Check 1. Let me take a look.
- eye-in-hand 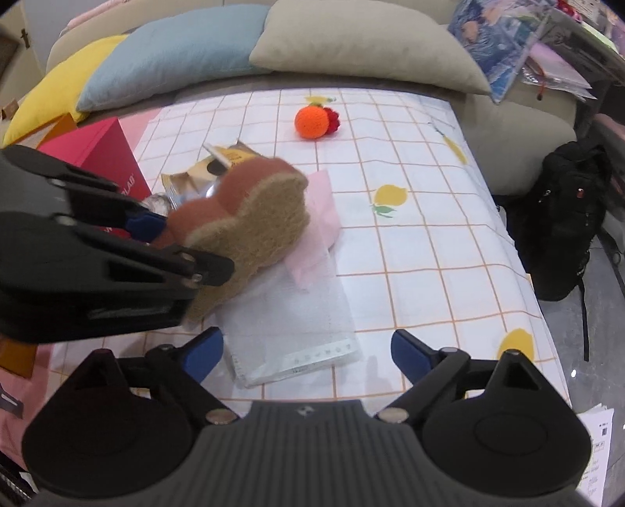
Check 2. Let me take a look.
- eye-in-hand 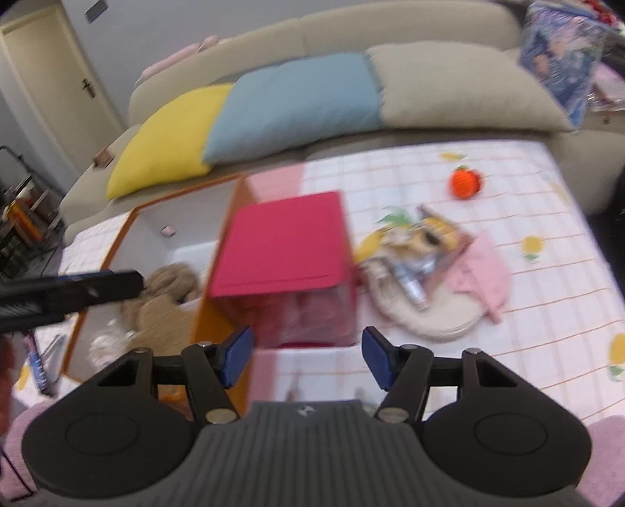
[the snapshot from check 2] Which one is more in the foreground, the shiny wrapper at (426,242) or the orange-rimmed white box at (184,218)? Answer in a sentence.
The shiny wrapper is closer to the camera.
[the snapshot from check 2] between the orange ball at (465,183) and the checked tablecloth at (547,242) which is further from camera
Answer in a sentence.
The orange ball is the farther one.
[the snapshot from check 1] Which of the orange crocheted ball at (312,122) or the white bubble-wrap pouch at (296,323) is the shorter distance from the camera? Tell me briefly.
The white bubble-wrap pouch, I think.
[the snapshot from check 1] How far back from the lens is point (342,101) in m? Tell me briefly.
Depth: 0.401 m.
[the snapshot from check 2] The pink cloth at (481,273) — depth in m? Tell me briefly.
Roughly 0.297 m.
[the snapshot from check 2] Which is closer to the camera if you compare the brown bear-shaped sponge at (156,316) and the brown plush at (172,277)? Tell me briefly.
Should be the brown bear-shaped sponge.
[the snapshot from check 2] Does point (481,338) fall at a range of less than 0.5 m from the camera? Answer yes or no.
yes
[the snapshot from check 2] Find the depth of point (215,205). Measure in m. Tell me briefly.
0.417 m, roughly.
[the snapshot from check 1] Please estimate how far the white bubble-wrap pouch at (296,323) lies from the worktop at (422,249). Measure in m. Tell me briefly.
Close to 0.129 m.
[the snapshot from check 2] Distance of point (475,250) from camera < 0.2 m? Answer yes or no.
no
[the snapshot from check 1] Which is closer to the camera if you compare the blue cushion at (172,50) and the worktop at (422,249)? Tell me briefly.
The worktop, by the look of it.
